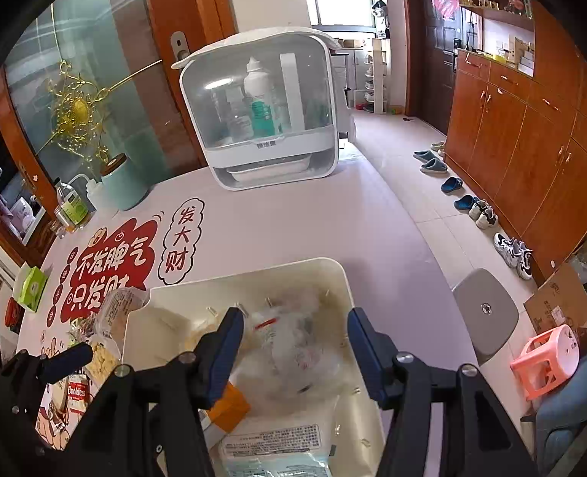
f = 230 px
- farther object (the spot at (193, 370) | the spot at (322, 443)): spot at (322, 443)
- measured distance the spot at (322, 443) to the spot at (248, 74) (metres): 0.499
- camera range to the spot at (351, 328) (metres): 0.107
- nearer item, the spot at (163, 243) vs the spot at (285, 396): spot at (285, 396)
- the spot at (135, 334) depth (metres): 0.203
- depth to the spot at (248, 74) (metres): 0.321
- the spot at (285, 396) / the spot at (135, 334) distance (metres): 0.179
